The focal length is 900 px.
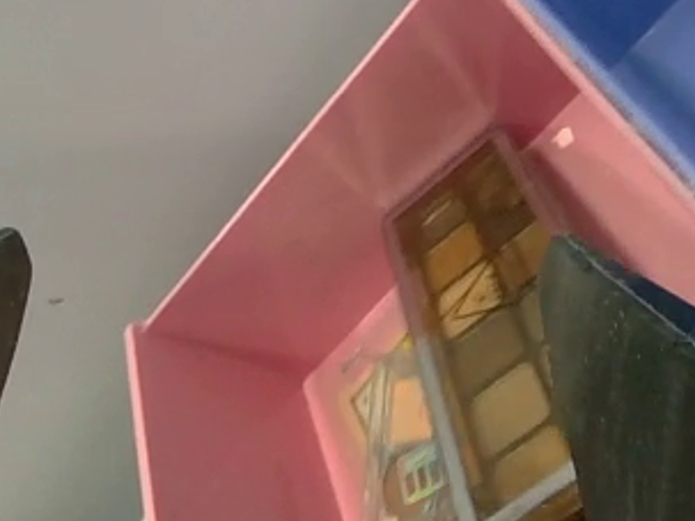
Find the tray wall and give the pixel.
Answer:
[638, 150]

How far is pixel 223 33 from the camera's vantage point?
1.195 feet

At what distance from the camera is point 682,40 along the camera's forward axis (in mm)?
258

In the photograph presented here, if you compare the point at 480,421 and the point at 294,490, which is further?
the point at 294,490

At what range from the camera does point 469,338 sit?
244mm

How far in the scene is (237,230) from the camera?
0.928 feet

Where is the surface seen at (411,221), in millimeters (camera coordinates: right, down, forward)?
(20, -13, 288)

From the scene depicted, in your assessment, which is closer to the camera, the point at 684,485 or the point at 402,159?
the point at 684,485

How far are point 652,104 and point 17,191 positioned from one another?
243 millimetres

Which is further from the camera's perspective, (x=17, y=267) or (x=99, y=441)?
(x=99, y=441)

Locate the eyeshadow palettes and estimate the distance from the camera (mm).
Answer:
[489, 345], 236 mm

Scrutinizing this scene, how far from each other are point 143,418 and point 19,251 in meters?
0.133

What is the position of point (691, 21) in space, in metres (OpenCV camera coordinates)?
(0.100, -0.069, 0.257)

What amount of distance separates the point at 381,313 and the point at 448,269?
0.196 ft

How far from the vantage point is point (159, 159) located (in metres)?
0.377

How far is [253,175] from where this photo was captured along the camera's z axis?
398 mm

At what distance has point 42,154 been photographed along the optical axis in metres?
0.355

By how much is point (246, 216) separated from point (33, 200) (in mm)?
127

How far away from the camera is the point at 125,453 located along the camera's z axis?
0.433 meters
